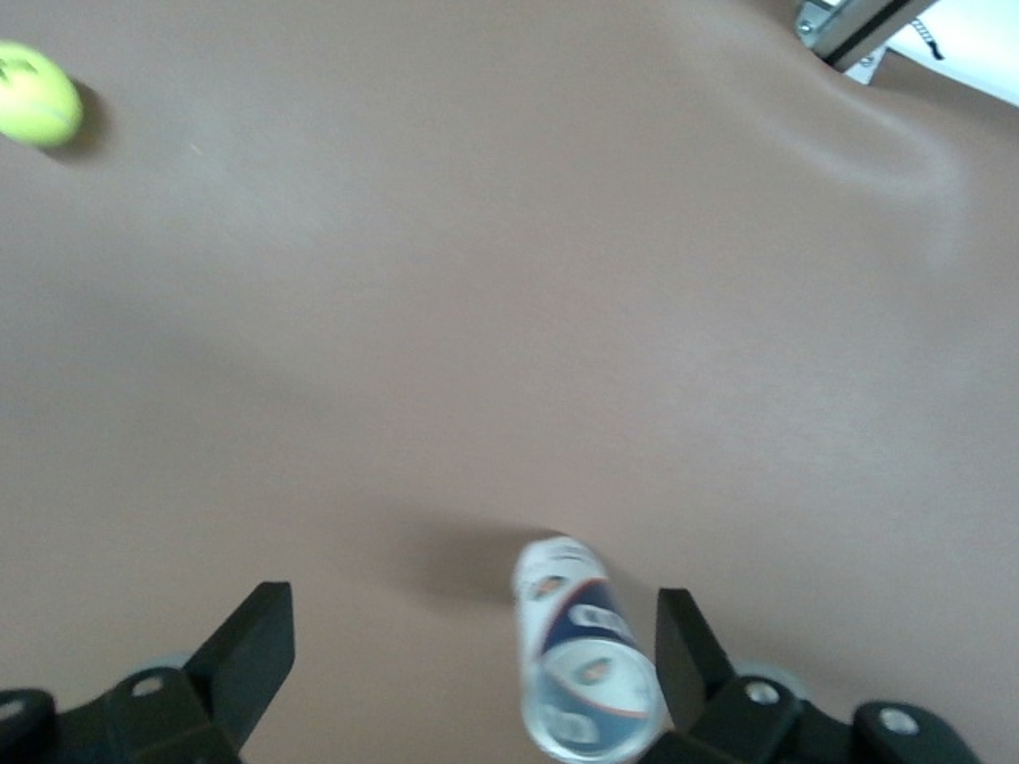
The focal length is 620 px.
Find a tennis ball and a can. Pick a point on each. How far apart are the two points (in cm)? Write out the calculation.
Tennis ball: at (40, 104), depth ≈ 47.0 cm
Can: at (593, 707), depth ≈ 34.6 cm
Offset across the image ≈ 57.0 cm
Depth offset = 47.0 − 34.6 = 12.4 cm
Distance = √(offset across the image² + depth offset²) = √(57.0² + 12.4²) = 58.3 cm
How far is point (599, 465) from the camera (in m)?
0.547
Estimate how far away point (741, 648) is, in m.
0.562
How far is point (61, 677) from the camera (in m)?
0.547
